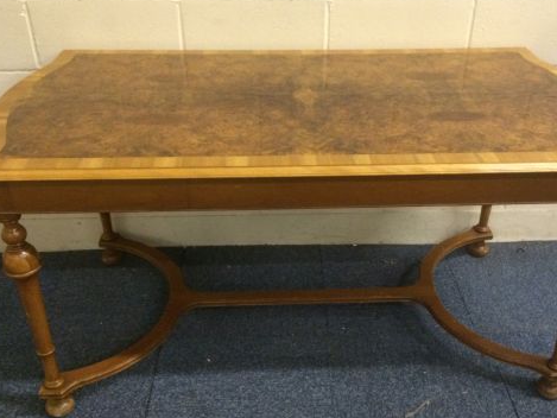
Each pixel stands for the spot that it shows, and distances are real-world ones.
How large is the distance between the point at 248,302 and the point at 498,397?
0.70 meters

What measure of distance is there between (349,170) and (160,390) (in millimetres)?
786

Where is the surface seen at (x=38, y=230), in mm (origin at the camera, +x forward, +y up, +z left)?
(2076, -73, 780)

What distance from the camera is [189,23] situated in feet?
5.70

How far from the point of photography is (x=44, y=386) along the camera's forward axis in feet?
4.86

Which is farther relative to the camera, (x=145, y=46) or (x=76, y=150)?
(x=145, y=46)

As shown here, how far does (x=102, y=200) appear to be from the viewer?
1.22 m

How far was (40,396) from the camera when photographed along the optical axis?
1473 mm

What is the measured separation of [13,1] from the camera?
1704mm

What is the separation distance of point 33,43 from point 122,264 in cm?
71

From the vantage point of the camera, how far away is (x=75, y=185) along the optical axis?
47.5 inches

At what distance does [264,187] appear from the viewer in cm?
122

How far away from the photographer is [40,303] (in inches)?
54.7

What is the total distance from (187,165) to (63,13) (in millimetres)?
798

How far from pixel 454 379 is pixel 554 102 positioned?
0.73 m

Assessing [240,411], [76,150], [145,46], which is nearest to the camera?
[76,150]

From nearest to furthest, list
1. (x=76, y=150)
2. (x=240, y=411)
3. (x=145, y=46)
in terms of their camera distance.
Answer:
(x=76, y=150), (x=240, y=411), (x=145, y=46)

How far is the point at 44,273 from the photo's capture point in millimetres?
2002

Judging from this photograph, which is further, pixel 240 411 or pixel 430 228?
pixel 430 228

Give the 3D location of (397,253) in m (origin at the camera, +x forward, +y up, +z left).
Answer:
(2.06, -0.15, -0.40)

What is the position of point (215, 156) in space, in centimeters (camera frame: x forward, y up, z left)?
(121, 10, 12)

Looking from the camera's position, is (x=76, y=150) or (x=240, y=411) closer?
(x=76, y=150)

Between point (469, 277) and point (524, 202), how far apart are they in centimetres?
75
